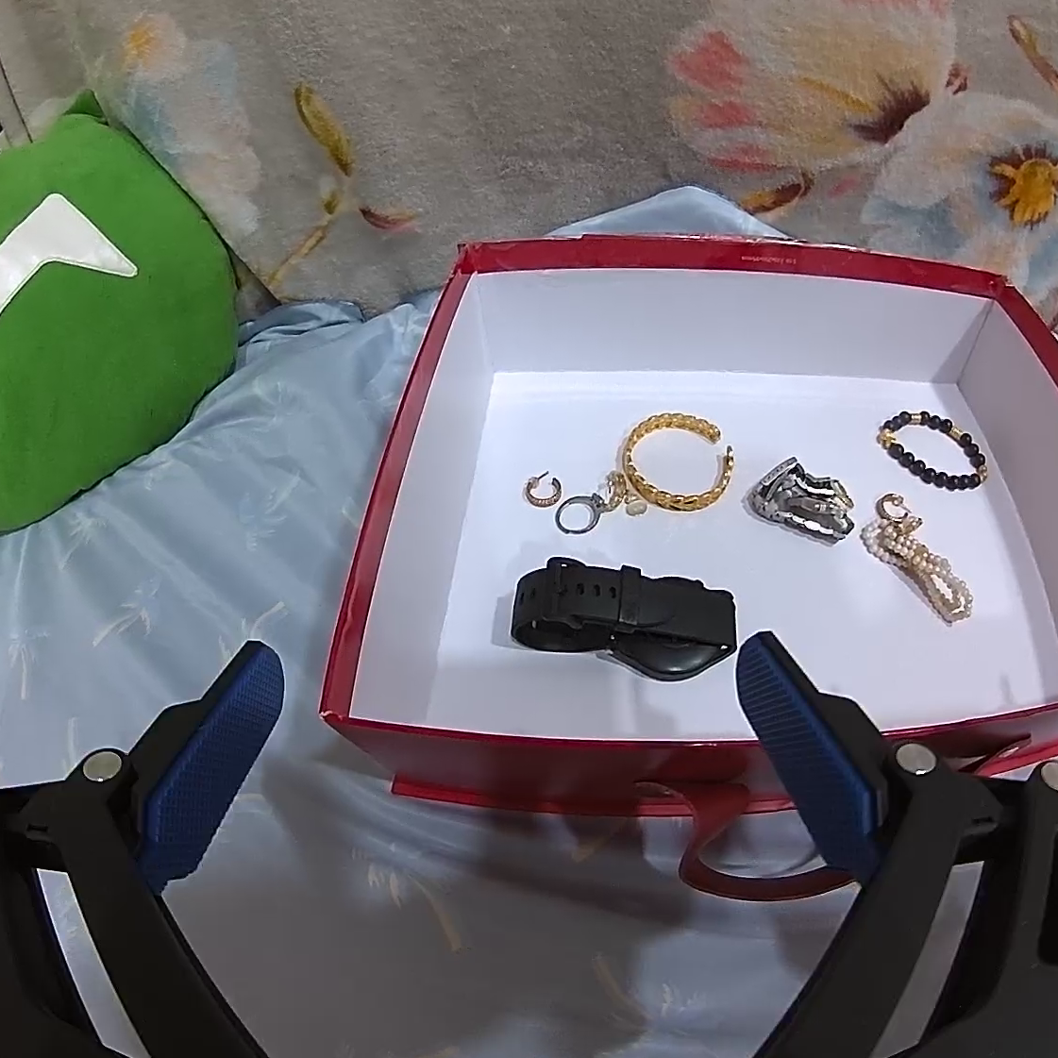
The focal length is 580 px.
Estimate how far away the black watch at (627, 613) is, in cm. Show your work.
Actual size: about 3.9 cm
Endpoints: (617, 661), (637, 568)
Size in the image = sqrt((637 - 617)^2 + (661 - 568)^2) = 95 px
Depth = focal length * actual size / size in the image = 580 * 3.9 / 95 = 23.8 cm
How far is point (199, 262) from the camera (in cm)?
37.0
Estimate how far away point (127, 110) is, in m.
0.298
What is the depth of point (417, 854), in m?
0.179
